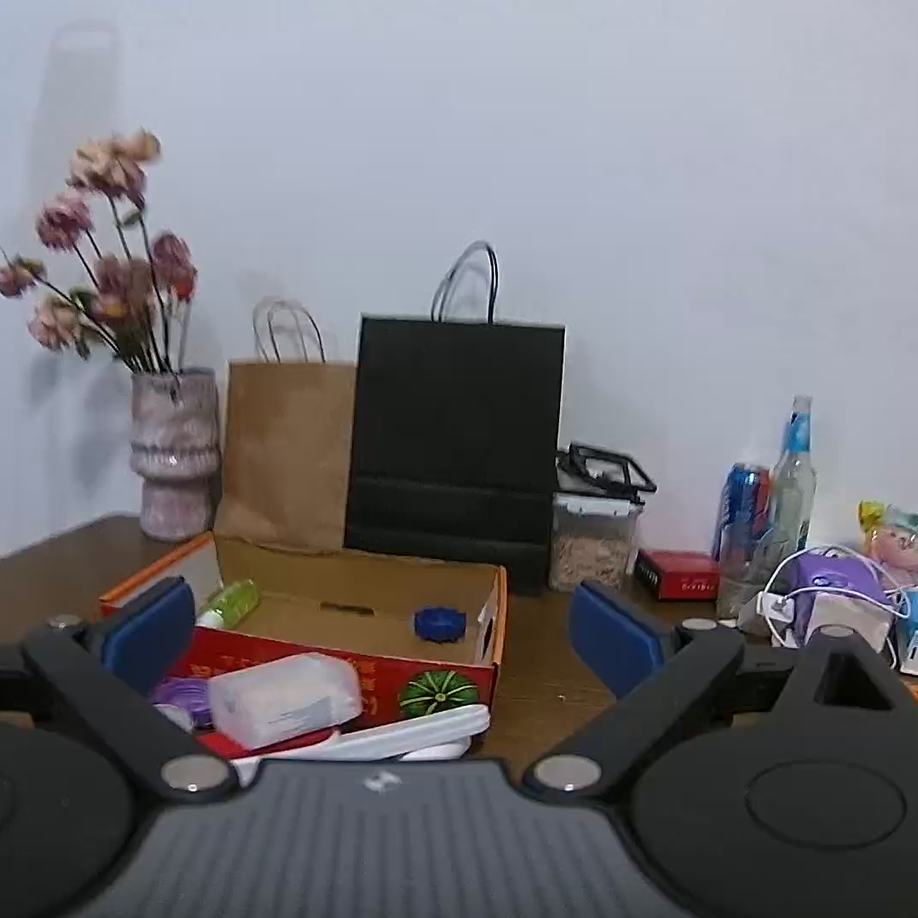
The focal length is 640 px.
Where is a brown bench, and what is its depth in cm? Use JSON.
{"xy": [553, 684], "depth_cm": 52.7}
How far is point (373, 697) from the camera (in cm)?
44.4
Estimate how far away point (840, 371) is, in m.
0.712
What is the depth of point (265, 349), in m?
0.913
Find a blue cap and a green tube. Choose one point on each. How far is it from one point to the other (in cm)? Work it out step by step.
Blue cap: pixel (437, 624), depth ≈ 61.0 cm
Green tube: pixel (230, 603), depth ≈ 62.6 cm
Difference across the image ≈ 21.1 cm
Depth difference = 62.6 - 61.0 = 1.6 cm
Total distance = sqrt(difference across the image^2 + depth difference^2) = sqrt(21.1^2 + 1.6^2) = 21.2 cm
